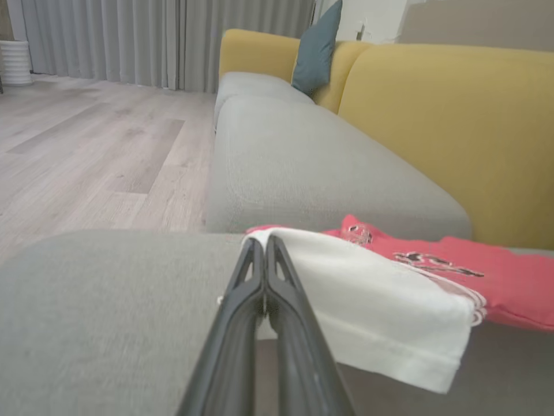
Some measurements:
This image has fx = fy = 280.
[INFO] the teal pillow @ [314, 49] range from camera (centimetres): 169
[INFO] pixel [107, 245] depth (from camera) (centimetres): 31
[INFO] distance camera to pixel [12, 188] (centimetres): 99
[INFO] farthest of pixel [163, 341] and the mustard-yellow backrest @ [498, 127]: mustard-yellow backrest @ [498, 127]
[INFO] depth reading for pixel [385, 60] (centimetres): 115
